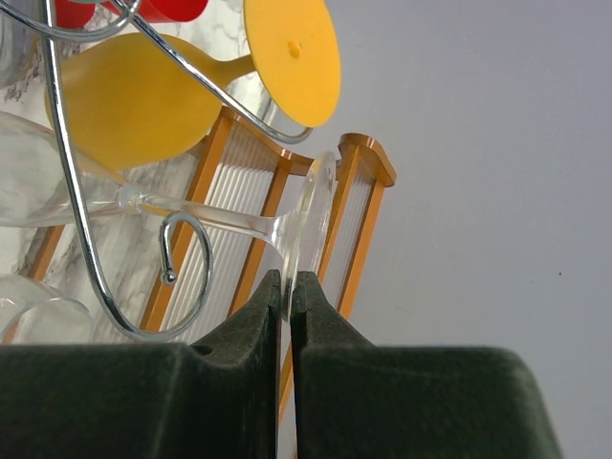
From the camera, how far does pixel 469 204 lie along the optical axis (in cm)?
51.4

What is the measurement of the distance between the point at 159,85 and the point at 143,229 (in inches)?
13.91

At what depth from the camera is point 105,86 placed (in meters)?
0.198

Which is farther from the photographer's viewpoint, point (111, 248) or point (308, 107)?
point (111, 248)

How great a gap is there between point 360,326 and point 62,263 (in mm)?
380

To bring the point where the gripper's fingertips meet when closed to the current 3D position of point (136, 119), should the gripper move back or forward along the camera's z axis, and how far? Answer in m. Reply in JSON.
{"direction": "forward", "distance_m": 0.057}

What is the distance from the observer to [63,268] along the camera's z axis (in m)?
0.427

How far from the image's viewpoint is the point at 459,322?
0.474 m

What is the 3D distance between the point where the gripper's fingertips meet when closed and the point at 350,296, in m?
0.272

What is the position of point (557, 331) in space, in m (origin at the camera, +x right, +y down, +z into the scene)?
(0.288, 0.115, 0.429)

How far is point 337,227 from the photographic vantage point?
1.153 feet

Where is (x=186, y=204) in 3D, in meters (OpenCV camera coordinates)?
(-0.049, -0.011, 0.154)

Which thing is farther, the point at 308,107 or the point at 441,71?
the point at 441,71

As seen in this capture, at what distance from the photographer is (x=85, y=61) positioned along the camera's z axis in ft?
0.685

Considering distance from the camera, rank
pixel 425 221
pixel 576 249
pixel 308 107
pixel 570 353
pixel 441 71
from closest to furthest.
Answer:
pixel 308 107, pixel 570 353, pixel 576 249, pixel 425 221, pixel 441 71

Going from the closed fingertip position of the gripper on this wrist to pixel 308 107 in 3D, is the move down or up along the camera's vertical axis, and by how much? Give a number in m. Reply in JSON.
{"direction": "up", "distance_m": 0.077}

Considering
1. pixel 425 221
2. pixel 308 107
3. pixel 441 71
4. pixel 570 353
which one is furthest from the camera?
pixel 441 71

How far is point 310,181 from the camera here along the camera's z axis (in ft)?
0.493

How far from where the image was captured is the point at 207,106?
8.44 inches

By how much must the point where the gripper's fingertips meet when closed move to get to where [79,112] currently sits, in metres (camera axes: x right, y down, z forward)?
(-0.123, -0.086, 0.063)

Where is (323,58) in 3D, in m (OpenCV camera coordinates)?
(0.008, -0.089, 0.195)

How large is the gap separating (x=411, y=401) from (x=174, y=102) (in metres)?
0.206

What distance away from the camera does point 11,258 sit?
0.381 m

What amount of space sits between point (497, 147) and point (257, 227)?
0.485 metres

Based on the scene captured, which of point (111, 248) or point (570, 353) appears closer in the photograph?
point (570, 353)

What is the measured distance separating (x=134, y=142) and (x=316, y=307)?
0.173m

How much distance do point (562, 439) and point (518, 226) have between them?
0.244 m
